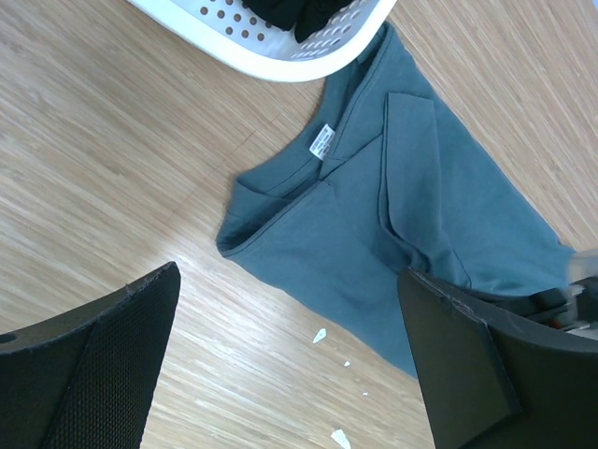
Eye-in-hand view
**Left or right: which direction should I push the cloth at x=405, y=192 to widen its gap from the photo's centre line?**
Right.

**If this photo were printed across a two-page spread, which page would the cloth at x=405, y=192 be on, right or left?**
Right.

